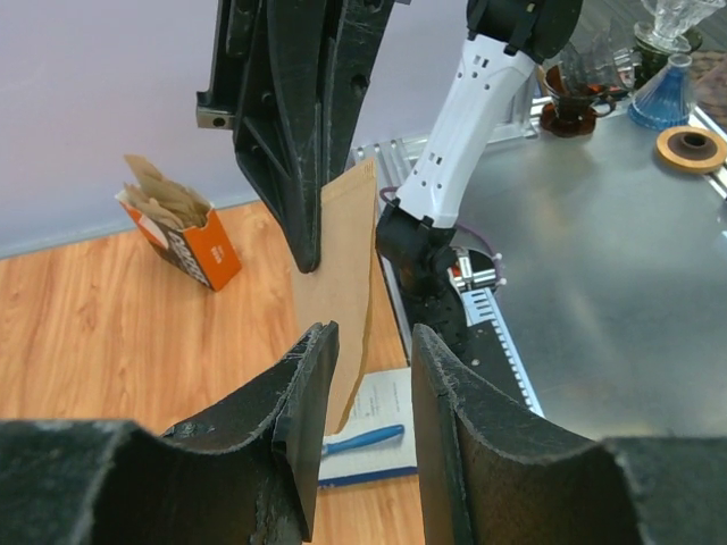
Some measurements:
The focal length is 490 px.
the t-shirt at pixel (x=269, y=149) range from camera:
No t-shirt visible
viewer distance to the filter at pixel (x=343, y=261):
19.0 centimetres
